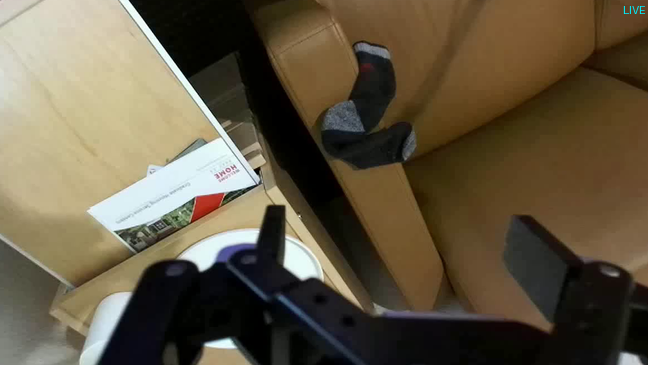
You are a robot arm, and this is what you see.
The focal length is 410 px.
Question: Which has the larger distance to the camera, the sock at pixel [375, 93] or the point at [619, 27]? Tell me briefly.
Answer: That's the point at [619, 27].

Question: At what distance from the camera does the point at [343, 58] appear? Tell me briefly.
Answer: Roughly 54.2 centimeters from the viewpoint.

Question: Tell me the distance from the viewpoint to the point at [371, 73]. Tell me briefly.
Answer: The camera is 56.4 centimeters from the point at [371, 73].

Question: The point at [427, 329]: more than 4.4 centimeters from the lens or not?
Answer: Yep

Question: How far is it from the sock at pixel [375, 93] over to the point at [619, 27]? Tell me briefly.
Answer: Best guess: 63.1 centimeters.

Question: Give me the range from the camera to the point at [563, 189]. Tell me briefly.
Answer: 77.1 centimeters.

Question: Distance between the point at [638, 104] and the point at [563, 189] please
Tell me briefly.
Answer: I get 23.6 centimeters.

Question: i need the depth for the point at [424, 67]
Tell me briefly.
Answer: It's roughly 78.0 centimeters from the lens.

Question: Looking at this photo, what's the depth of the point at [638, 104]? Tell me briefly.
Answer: Estimated at 80.0 centimeters.

